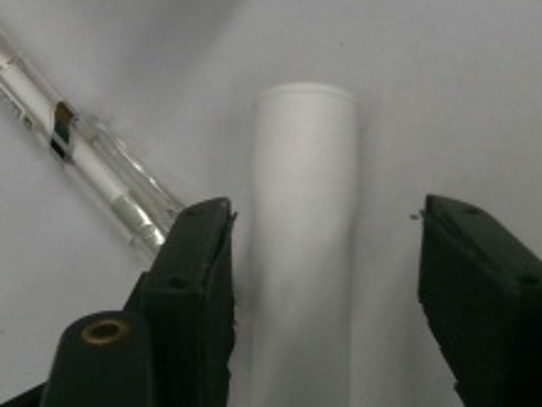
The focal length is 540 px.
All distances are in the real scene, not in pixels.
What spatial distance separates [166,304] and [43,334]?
7.0 centimetres

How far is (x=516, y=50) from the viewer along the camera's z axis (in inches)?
5.51

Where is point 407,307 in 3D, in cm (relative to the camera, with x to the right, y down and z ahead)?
(3.2, 2.4, 12.6)

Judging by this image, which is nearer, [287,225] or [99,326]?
[99,326]

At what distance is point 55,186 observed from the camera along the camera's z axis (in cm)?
13.3

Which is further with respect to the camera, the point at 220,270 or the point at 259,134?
the point at 259,134

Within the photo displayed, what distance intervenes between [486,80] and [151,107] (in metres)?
0.087

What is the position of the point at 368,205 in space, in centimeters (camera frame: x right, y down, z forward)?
(2.4, 0.1, 13.1)

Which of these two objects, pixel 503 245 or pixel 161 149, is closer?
pixel 503 245

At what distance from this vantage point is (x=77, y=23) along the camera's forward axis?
0.469 feet

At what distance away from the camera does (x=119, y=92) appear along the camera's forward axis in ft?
0.454

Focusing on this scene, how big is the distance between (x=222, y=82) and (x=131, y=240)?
47 mm

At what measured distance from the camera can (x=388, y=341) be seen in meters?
0.124

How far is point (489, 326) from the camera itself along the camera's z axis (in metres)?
0.075

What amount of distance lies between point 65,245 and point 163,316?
6.9 cm

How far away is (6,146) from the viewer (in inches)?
5.32

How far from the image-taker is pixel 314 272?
0.377 feet

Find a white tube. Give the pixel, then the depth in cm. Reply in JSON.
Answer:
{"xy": [306, 272], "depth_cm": 11.5}
